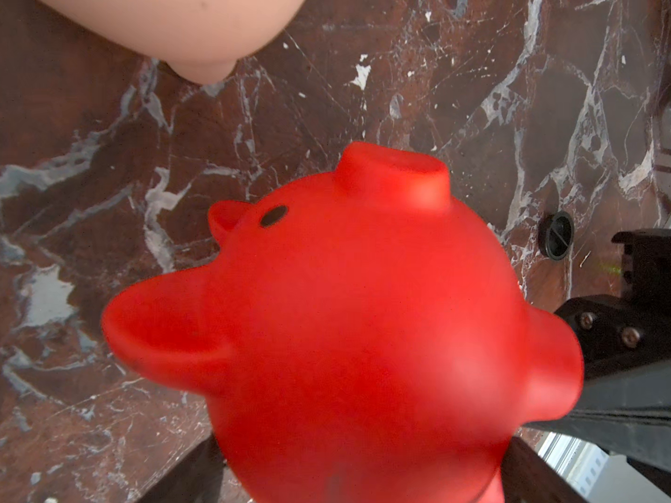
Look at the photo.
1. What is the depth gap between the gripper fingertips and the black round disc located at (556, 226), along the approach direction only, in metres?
0.167 m
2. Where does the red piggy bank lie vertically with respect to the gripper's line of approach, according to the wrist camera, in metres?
up by 0.047 m
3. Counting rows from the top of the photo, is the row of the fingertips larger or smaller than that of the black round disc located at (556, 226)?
larger
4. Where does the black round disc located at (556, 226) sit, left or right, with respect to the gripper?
right
